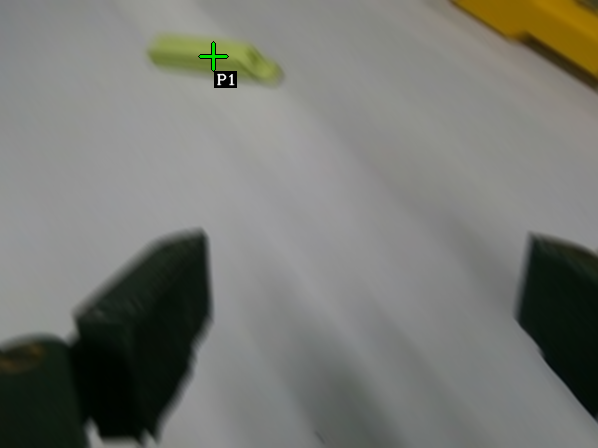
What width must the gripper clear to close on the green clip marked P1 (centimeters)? 1.6cm
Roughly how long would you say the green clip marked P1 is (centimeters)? 6.4cm
